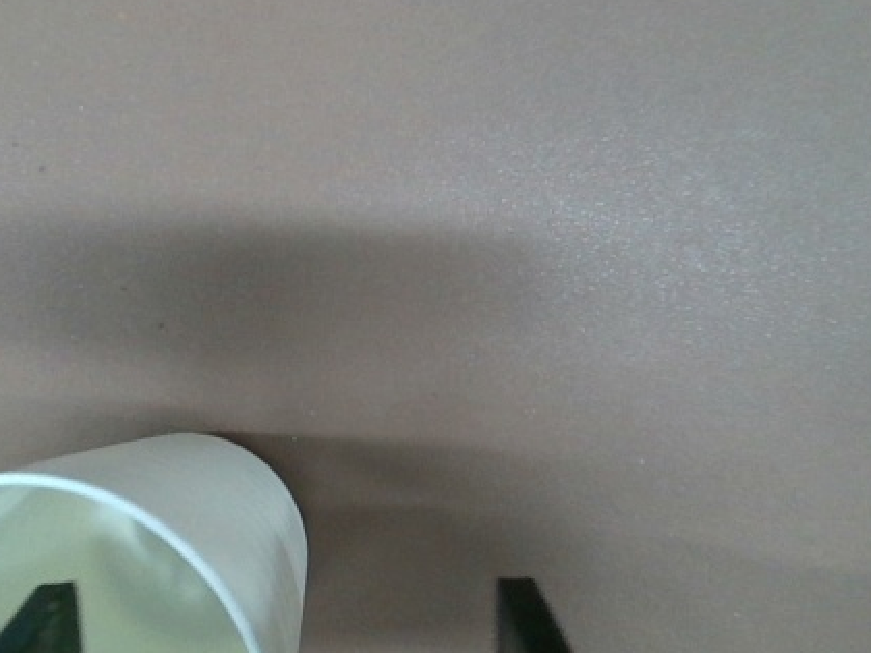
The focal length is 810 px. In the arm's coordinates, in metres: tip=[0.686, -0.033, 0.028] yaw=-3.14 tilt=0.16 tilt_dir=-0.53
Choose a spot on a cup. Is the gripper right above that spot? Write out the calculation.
Cup: pixel (177, 531)
Where the gripper would land: (291, 593)
Gap right in the picture ≈ -0.006 m
Gap up in the picture ≈ 0.029 m
Picture right, in the arm's axes = (cos(yaw), sin(yaw)) = (cos(-3.14), sin(-3.14)) = (-1.000, -0.002)
Picture up, in the arm's axes = (-sin(yaw), cos(yaw)) = (0.002, -1.000)
Move = gap right · picture right + gap up · picture up = -0.006 · (-1.000, -0.002) + 0.029 · (0.002, -1.000) = (0.006, -0.029) m
New position = tip + move = (0.686, -0.033) + (0.006, -0.029) = (0.692, -0.062) m
Length of the move = √(0.006² + (-0.029)²) = 0.030 m
Lined up (within 0.02 m)? 0.030 ≥ 0.02, so no
